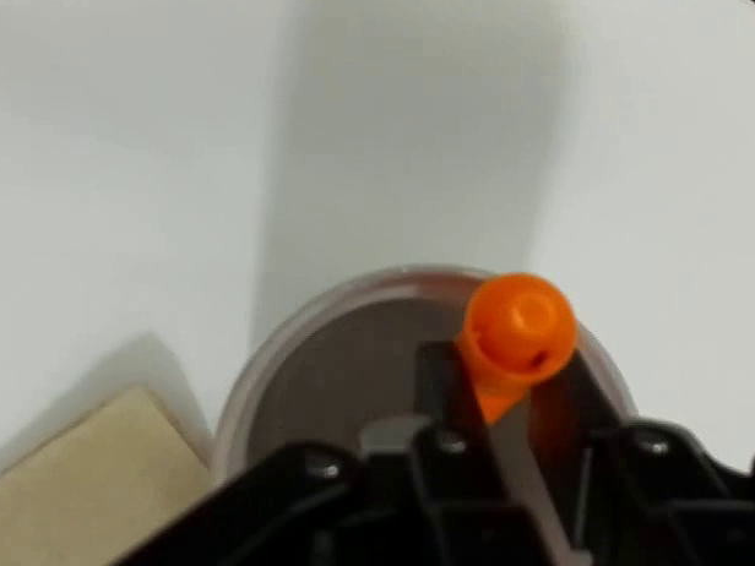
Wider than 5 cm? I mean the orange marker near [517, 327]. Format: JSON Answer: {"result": false}
